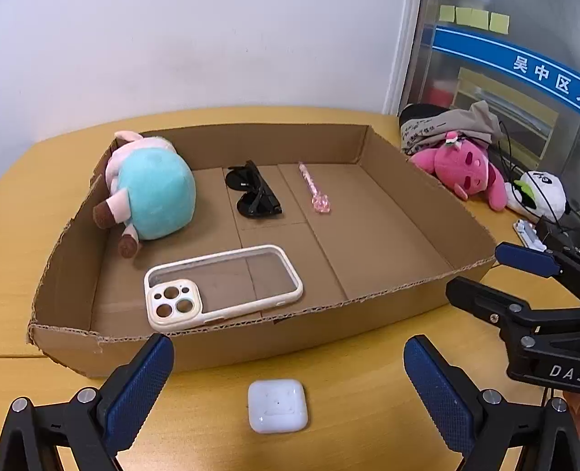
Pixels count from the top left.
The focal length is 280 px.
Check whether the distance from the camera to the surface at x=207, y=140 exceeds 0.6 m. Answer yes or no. no
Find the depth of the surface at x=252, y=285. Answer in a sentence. In this image, the depth of the surface at x=252, y=285 is roughly 0.271 m.
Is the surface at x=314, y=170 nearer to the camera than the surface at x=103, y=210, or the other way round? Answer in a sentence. In the depth comparison of the surface at x=103, y=210 and the surface at x=314, y=170, the closer one is the surface at x=103, y=210.
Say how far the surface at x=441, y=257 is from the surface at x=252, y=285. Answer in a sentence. The segment joining the surface at x=441, y=257 and the surface at x=252, y=285 has a length of 0.255 m.
